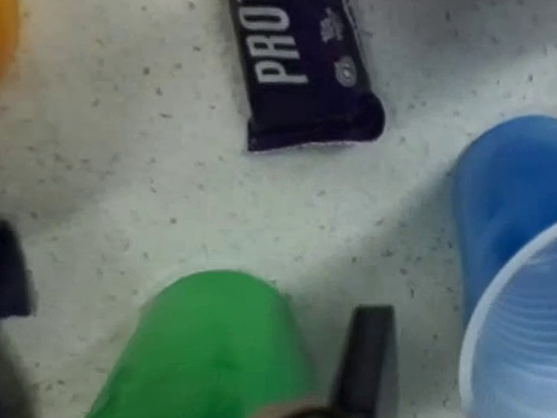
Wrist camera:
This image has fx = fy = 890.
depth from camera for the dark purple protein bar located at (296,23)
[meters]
0.266 meters or so.
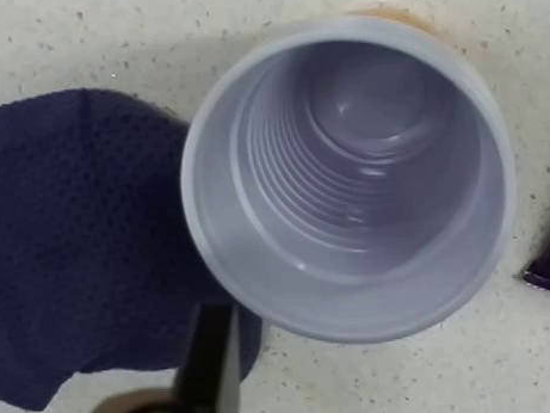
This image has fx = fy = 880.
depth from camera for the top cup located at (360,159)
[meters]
0.355 meters or so.
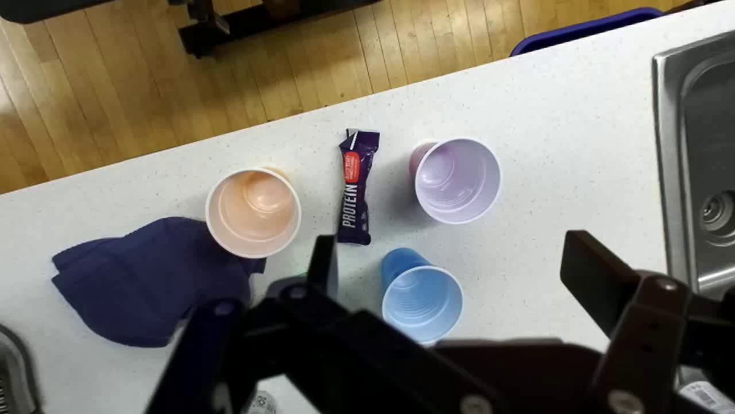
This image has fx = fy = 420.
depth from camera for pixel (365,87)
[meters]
1.383 meters or so.
